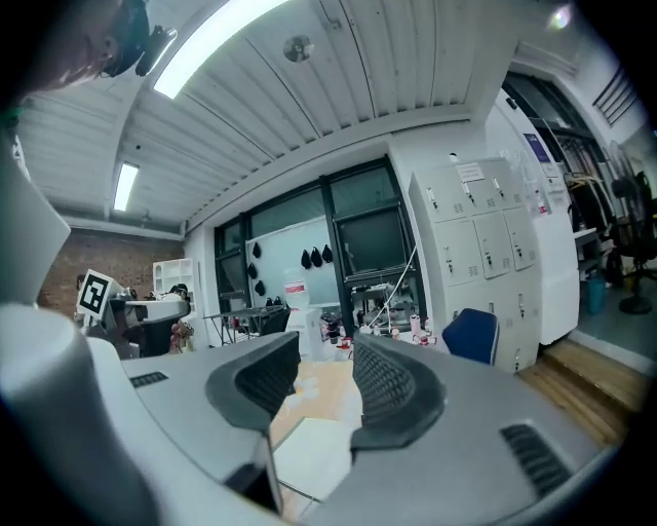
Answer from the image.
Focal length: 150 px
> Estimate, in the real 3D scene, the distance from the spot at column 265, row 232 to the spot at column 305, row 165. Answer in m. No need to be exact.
1.4
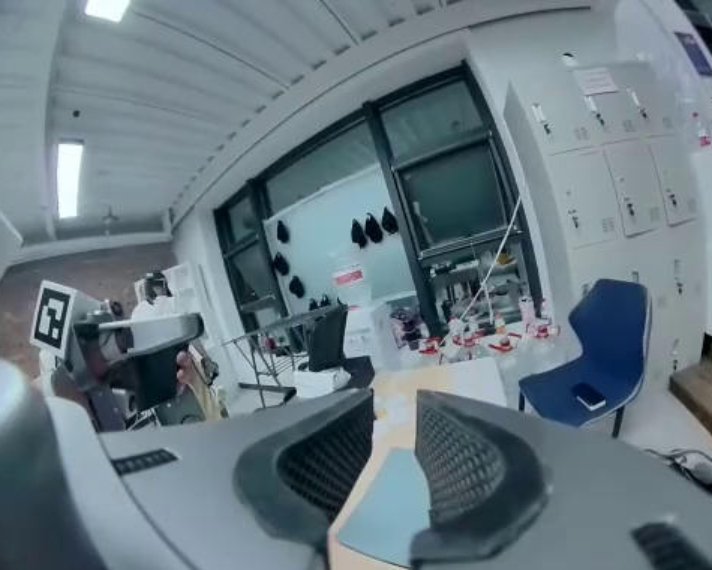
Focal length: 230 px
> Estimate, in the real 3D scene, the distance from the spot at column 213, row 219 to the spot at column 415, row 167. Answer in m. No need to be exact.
3.1
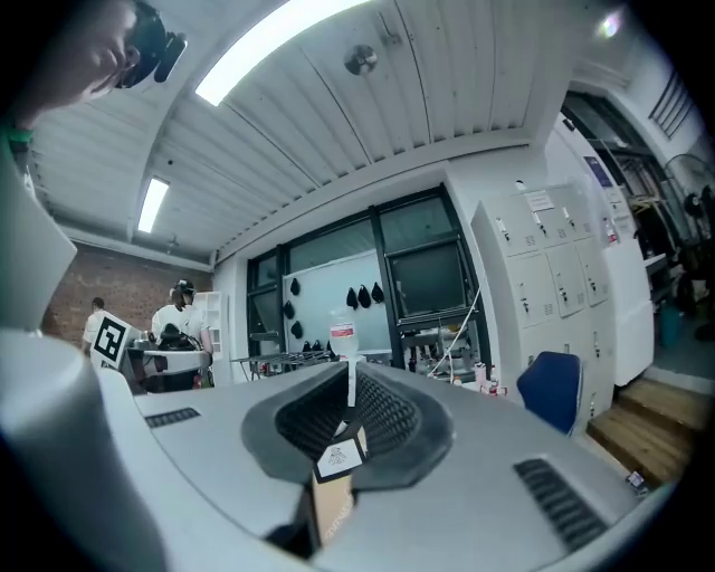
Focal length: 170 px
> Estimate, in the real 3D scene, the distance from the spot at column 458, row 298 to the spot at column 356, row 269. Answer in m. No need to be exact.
1.3
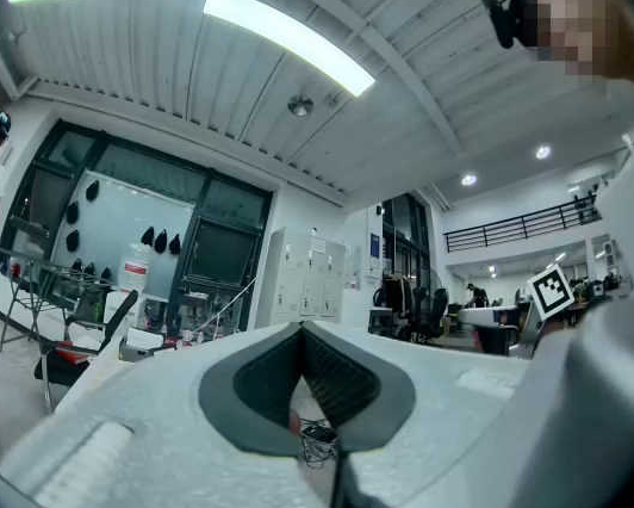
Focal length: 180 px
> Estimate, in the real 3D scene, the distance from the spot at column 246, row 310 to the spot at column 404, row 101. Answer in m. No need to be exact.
3.0
